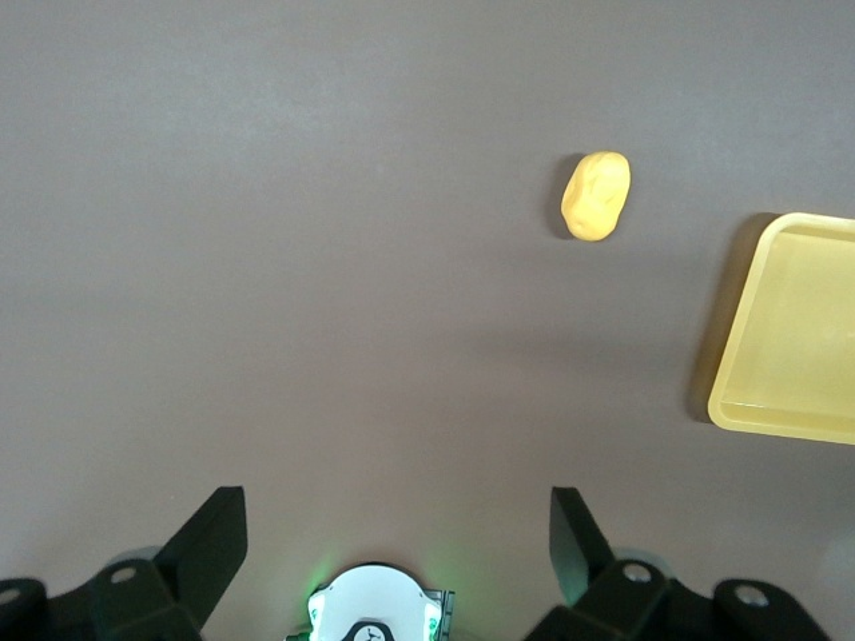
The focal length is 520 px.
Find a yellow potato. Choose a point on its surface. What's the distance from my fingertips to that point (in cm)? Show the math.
Where the fingertips would meet: at (399, 521), depth ≈ 16.4 cm
Yellow potato: at (597, 187), depth ≈ 52.3 cm
Forward = object depth - fingertip depth = 52.3 - 16.4 = 35.9 cm
Right of the fingertips ≈ 17.9 cm
Down from the fingertips ≈ -20.3 cm
Straight-line distance = √(forward² + right² + down²) = √(35.9² + 17.9² + (-20.3)²) = 45.0 cm
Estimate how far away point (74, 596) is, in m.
0.107
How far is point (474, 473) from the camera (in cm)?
67.0
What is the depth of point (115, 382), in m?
0.643
